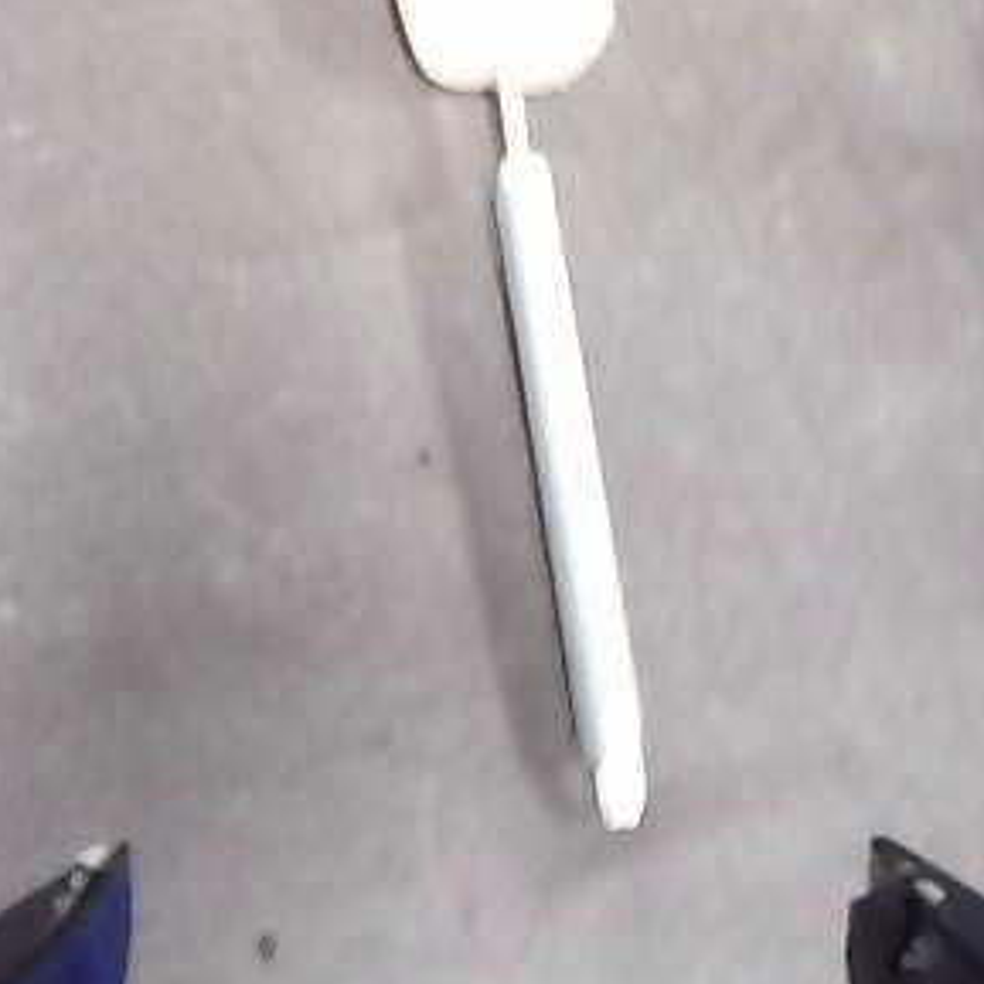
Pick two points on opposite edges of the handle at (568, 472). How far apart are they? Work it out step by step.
True span ~ 16.8 cm
Opposite edges: (516, 150), (626, 829)
Span in the image = sqrt((626 - 516)**2 + (829 - 150)**2) = 688 px
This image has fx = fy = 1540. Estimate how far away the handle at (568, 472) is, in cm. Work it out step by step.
Distance from the camera = focal length * true span / span in the image = 1540 * 16.8 / 688 = 37.6 cm
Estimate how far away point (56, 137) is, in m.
0.396
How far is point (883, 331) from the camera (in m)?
0.405
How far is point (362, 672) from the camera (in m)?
0.350
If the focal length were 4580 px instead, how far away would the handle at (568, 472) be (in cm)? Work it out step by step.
Distance from the camera = focal length * true span / span in the image = 4580 * 16.8 / 688 = 111.8 cm
